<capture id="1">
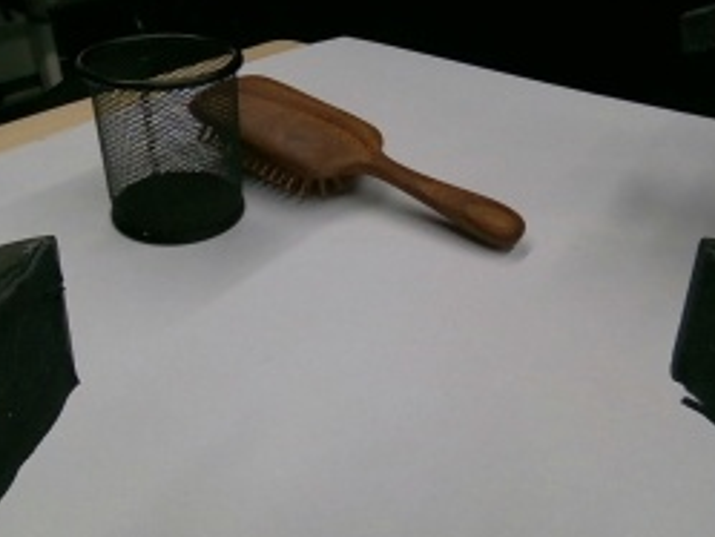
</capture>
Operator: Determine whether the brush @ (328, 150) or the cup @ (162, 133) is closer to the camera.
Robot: the cup
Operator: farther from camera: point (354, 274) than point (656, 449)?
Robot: yep
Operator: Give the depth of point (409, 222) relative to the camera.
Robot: 397 mm
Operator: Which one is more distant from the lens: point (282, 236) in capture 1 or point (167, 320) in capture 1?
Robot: point (282, 236) in capture 1
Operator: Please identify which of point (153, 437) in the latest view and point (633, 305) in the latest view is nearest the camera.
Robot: point (153, 437) in the latest view
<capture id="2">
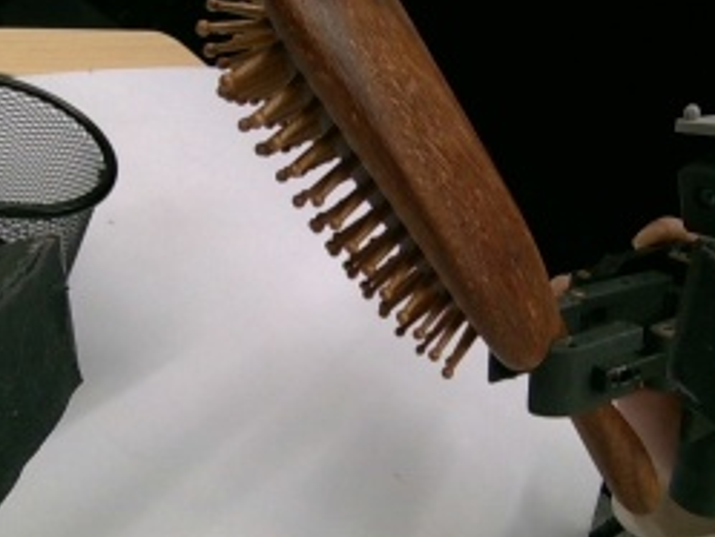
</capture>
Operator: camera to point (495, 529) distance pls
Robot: 371 mm
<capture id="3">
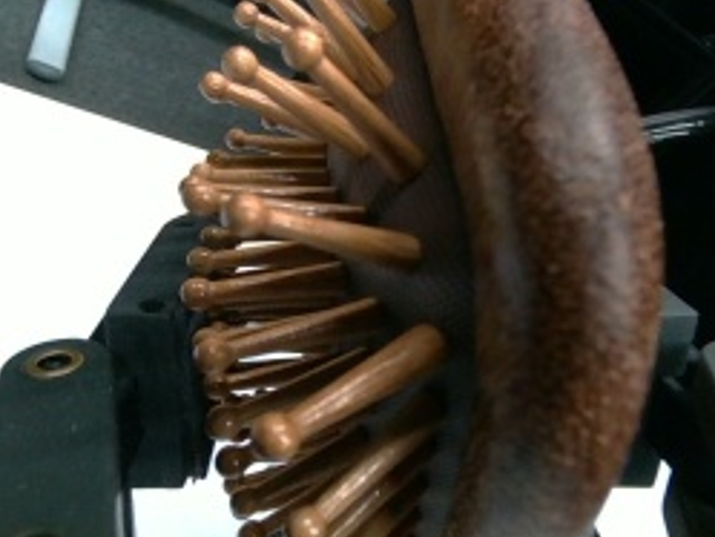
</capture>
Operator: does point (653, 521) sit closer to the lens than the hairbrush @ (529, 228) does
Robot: nope
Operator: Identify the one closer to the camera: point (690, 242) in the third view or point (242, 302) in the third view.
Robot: point (242, 302) in the third view
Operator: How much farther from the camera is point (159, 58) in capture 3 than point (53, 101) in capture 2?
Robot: 1144 mm
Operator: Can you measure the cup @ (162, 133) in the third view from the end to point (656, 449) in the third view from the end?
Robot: 275 mm
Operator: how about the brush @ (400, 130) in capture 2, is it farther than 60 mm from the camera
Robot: yep
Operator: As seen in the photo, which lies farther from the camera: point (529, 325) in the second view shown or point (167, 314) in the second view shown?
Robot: point (167, 314) in the second view shown
